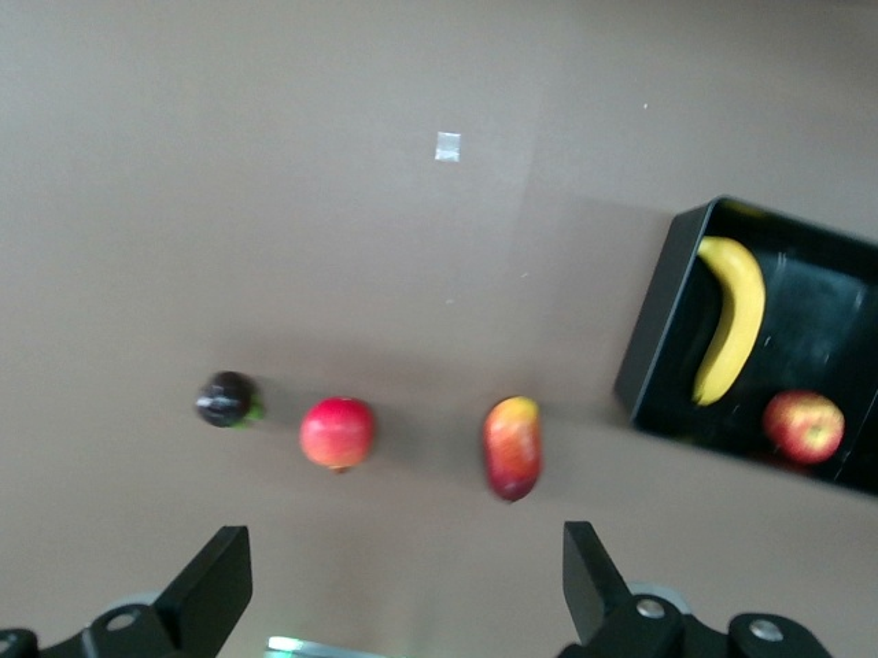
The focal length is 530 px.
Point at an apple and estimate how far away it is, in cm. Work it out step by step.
Pixel: (804, 425)
Edges: (778, 451), (828, 400)
Apparent size = √((828 - 778)² + (451 - 400)²) = 71 px
Real size ≈ 7.5 cm
Distance = focal length × real size / apparent size = 530 × 7.5 / 71 = 56.0 cm
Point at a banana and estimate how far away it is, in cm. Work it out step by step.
Pixel: (731, 318)
Edges: (727, 389), (732, 240)
Apparent size = √((732 - 727)² + (389 - 240)²) = 149 px
Real size ≈ 16.3 cm
Distance = focal length × real size / apparent size = 530 × 16.3 / 149 = 58.0 cm
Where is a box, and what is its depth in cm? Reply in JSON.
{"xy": [656, 329], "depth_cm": 53.1}
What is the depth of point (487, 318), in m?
0.608
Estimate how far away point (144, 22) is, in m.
0.555
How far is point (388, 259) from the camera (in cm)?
59.7
